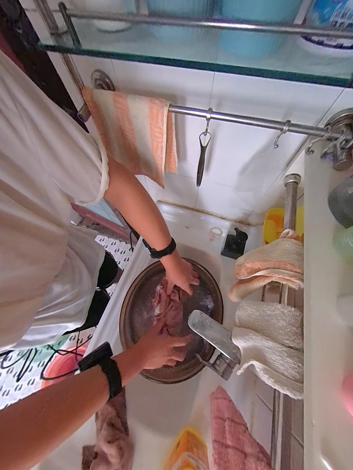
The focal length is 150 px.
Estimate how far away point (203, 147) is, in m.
0.338
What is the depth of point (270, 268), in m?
0.289
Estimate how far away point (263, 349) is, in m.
0.228
